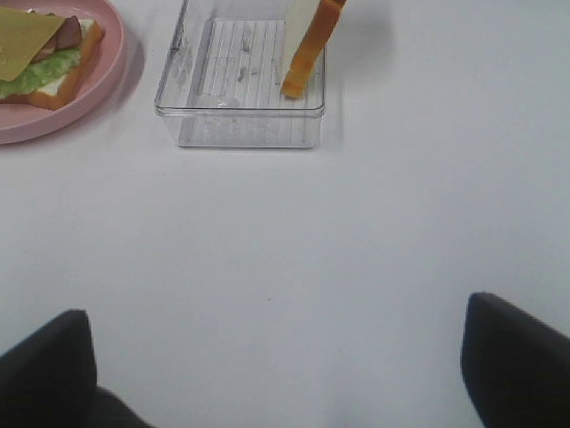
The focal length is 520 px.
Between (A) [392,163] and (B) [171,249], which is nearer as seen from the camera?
(B) [171,249]

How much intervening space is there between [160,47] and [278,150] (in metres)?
0.178

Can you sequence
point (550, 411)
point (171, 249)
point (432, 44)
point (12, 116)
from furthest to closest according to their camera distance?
point (432, 44)
point (12, 116)
point (171, 249)
point (550, 411)

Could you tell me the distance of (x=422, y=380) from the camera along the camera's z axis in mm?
316

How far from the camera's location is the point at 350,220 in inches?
15.00

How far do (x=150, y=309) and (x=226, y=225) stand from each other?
0.080m

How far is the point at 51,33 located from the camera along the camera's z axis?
0.456 m

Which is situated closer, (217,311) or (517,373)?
(517,373)

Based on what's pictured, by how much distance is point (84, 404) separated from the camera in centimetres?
11.3

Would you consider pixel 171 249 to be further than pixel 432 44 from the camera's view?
No

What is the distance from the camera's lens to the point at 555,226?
0.372 metres

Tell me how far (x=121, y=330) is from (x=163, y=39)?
0.979 ft

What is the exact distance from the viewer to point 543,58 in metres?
0.469

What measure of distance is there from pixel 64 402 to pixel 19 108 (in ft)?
1.374

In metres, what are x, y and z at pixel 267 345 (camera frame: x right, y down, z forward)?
(-0.011, 0.083, 0.331)

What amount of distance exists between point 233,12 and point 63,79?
0.602 ft

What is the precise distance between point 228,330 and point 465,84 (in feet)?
0.961

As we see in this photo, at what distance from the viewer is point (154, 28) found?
51.7 cm

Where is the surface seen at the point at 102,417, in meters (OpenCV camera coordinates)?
(-0.109, 0.121, 0.311)

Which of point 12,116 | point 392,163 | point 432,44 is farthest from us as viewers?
point 432,44

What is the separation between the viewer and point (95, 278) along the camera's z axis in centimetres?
36.2

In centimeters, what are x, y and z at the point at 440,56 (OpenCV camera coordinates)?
(14.1, -14.3, 47.6)

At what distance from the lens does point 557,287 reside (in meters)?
0.347
